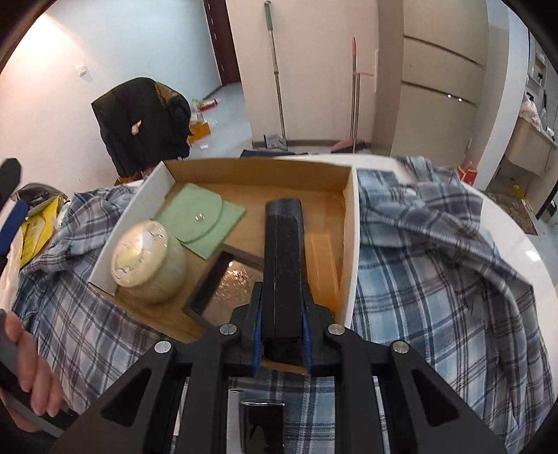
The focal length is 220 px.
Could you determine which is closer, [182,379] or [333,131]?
[182,379]

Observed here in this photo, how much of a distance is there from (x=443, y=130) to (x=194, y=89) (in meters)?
3.269

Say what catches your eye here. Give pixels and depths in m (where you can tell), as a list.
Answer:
- white bench (512, 224)
- green pouch (201, 217): 0.226 m
- long black case (284, 258): 0.108 m
- orange block (323, 269): 0.139 m
- cardboard box (352, 245): 0.152 m
- plaid shirt (436, 251): 0.175 m

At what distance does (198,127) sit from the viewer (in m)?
1.866

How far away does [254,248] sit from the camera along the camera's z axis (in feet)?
0.669

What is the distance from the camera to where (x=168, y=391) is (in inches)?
1.88

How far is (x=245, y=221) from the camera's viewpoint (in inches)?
8.79

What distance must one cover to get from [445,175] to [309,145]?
149.3 centimetres

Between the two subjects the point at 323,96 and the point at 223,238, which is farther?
the point at 323,96

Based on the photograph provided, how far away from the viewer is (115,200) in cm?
25.9

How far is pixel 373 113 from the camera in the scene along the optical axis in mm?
1252

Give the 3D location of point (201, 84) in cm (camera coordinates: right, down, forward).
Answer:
(-126.5, -243.5, 273.5)

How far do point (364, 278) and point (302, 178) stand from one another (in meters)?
0.121

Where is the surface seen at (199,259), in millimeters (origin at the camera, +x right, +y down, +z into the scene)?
(-78, 26, 203)

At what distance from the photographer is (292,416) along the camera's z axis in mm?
115

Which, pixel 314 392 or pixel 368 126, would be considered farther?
pixel 368 126

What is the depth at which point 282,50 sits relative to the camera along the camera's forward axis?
1.008 m

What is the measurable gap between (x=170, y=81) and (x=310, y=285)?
3.102 m
